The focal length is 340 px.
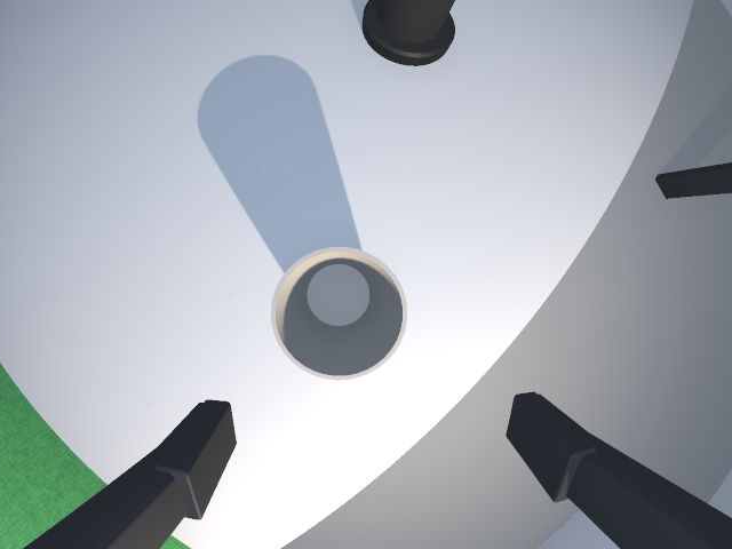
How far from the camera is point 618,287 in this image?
1.28 m

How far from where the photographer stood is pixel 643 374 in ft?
4.43

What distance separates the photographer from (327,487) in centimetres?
31.7

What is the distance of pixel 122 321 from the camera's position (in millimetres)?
282

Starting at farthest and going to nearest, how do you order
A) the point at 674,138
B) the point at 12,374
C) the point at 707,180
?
the point at 674,138
the point at 707,180
the point at 12,374

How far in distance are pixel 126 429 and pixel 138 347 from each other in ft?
0.36

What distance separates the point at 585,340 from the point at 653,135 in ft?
3.70

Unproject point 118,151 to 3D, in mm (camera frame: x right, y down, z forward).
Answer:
(-246, -125, 265)

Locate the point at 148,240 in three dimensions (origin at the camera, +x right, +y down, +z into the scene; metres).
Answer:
(-0.205, -0.032, 0.278)

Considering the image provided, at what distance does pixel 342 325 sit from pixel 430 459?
4.095 ft

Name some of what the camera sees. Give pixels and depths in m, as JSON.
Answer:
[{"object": "cup", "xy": [339, 313], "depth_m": 0.295}]

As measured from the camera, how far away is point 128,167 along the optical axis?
268 millimetres

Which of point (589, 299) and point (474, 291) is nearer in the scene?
point (474, 291)

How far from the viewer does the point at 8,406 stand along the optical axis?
301 mm

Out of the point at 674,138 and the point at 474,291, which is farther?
the point at 674,138

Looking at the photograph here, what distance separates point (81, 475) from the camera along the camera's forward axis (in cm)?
34.3

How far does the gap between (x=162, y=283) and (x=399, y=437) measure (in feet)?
0.91

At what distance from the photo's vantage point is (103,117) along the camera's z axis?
0.849 feet
